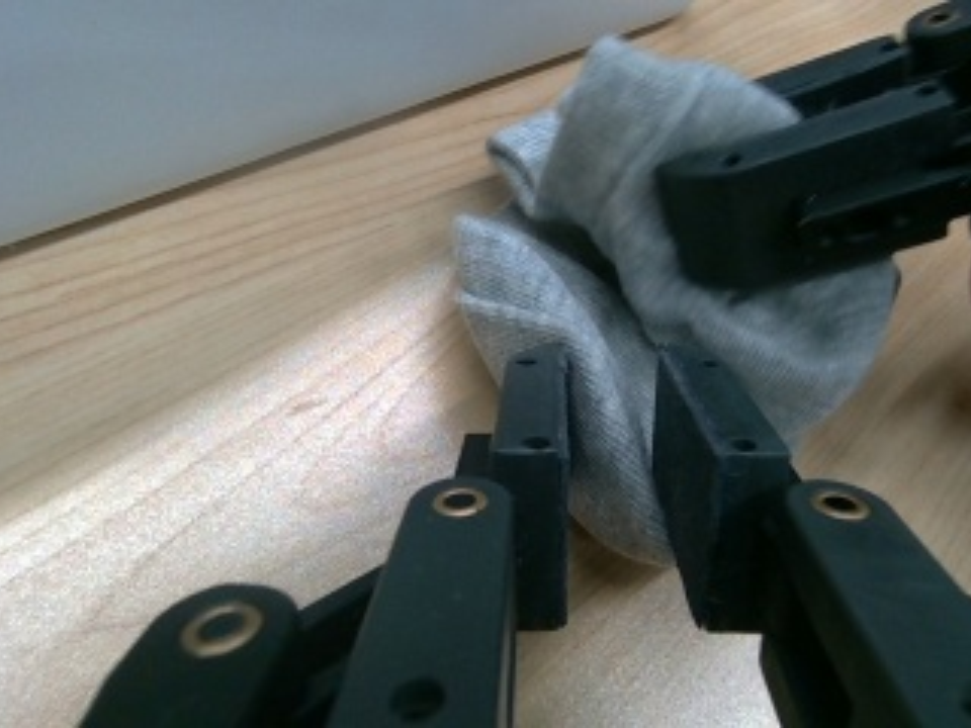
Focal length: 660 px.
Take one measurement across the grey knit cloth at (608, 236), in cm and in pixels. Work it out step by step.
Physical size ≈ 7.8 cm
Endpoints: (506, 128), (799, 436)
Size in pixels = sqrt((799 - 506)^2 + (436 - 128)^2) = 425 px
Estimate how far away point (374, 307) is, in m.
0.13
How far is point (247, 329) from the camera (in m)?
0.12
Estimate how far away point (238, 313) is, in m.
0.12
